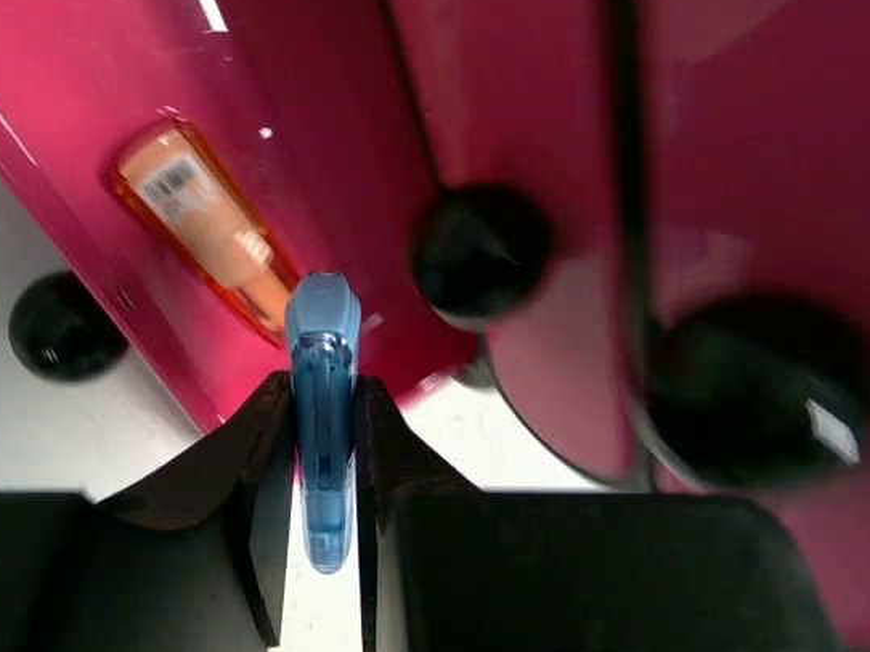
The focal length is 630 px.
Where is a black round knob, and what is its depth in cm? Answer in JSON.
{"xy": [63, 336], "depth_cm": 15.8}
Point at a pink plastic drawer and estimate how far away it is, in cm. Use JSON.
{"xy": [66, 37], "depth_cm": 15.7}
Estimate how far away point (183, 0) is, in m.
0.17
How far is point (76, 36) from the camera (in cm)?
15.8
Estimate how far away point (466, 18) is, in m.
0.12
